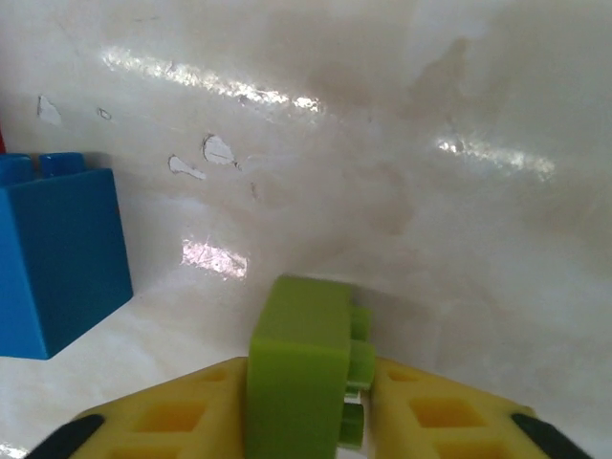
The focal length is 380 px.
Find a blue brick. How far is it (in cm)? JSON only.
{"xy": [64, 273], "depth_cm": 8.6}
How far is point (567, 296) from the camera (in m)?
0.090
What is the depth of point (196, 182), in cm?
9.7
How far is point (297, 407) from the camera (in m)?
0.076
